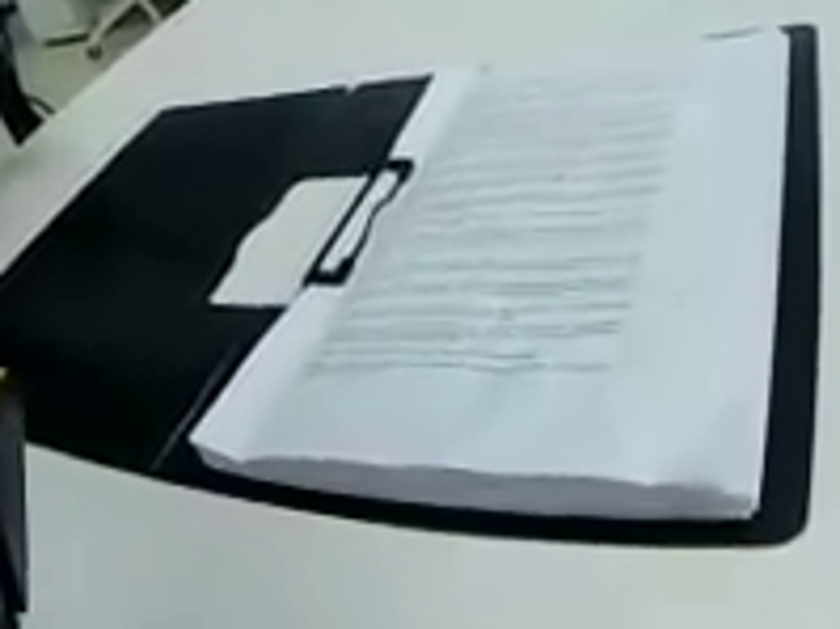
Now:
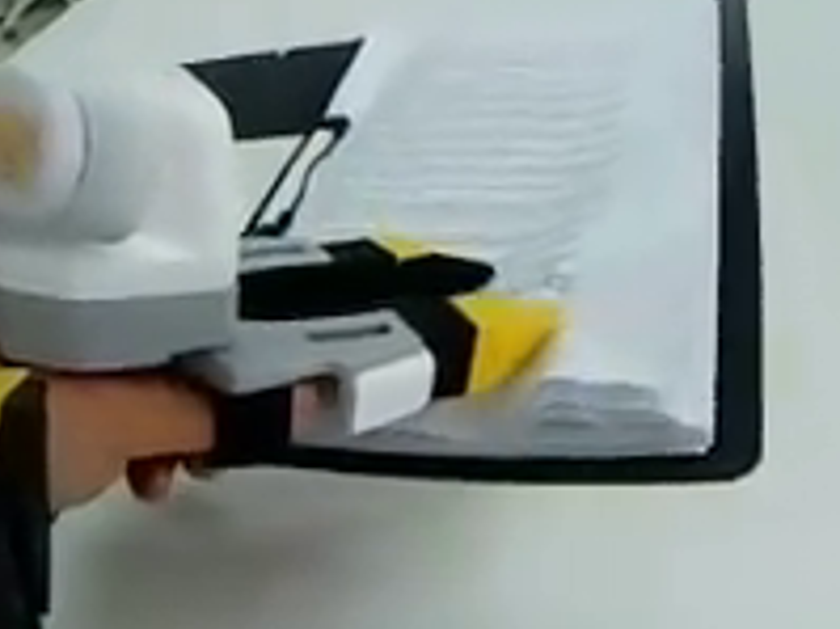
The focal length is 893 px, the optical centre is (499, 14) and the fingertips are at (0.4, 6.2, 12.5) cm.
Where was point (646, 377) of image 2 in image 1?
[692, 434]
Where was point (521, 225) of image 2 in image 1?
[569, 264]
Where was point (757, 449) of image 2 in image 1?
[804, 516]
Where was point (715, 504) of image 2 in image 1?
[759, 566]
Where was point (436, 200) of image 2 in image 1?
[491, 245]
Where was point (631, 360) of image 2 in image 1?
[676, 415]
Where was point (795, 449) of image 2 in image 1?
out of view
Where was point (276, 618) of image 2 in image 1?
out of view
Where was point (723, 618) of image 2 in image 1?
out of view
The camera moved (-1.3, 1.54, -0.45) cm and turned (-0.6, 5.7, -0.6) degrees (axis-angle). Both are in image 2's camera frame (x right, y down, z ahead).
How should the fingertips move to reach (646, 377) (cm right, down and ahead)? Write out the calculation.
Same point in image 1: (692, 434)
Lens distortion: too large to triangulate
Depth by eye ≈ 26.4 cm
Right of the camera ≈ 4.7 cm
Down from the camera ≈ 11.5 cm
Offset = (right, down, depth) − fingertips = (4.7, 11.5, 26.4) − (0.4, 6.2, 12.5) = (4.3, 5.3, 13.9) cm
Between the fingers? no
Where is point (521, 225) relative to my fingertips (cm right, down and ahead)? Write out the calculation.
Same point in image 1: (569, 264)
Lens distortion: too large to triangulate
Depth by eye ≈ 35.5 cm
Right of the camera ≈ 0.9 cm
Down from the camera ≈ 8.6 cm
Offset = (right, down, depth) − fingertips = (0.9, 8.6, 35.5) − (0.4, 6.2, 12.5) = (0.5, 2.4, 23.0) cm
Between the fingers? no
